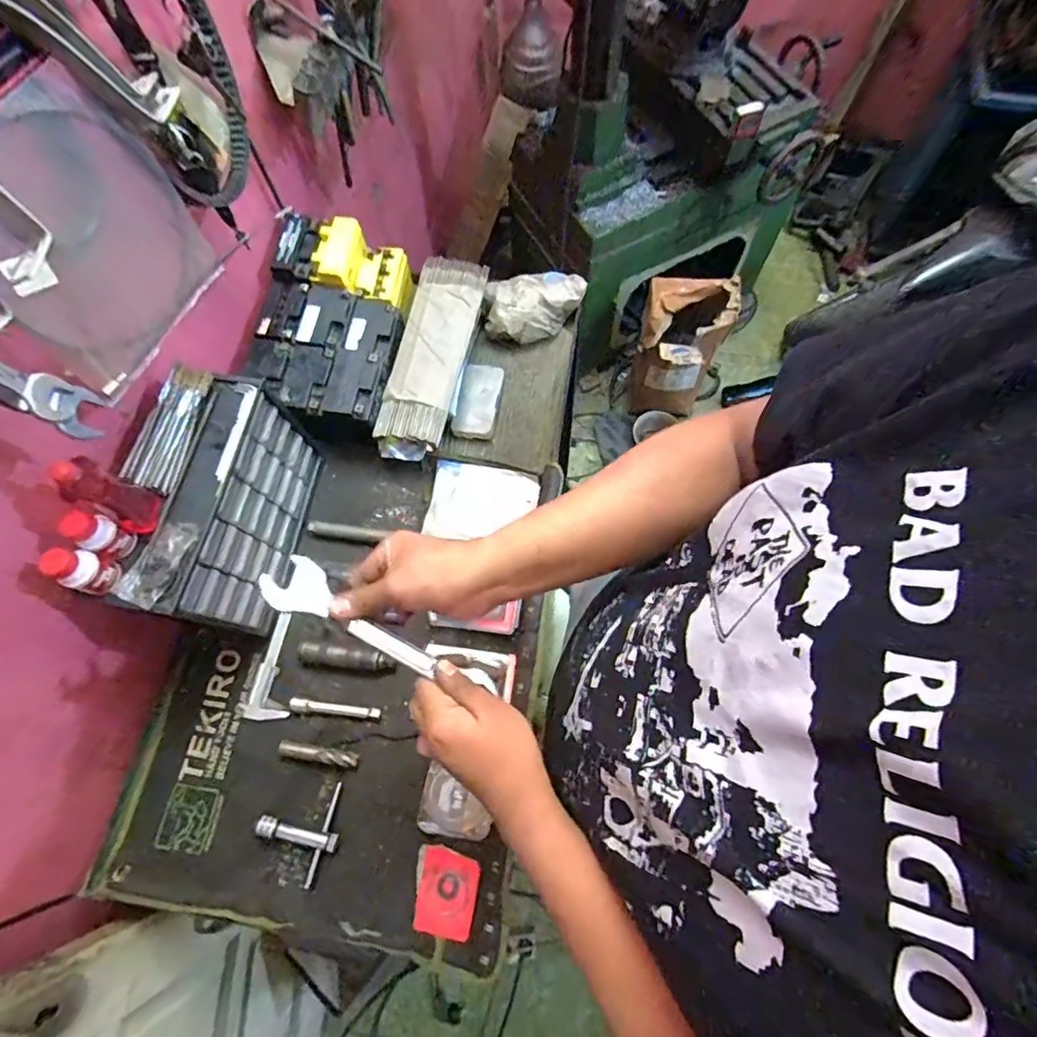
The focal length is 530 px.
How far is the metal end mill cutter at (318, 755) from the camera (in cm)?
70.4
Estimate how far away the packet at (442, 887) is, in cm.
64.9
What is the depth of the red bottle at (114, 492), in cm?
55.1
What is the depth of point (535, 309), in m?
0.883
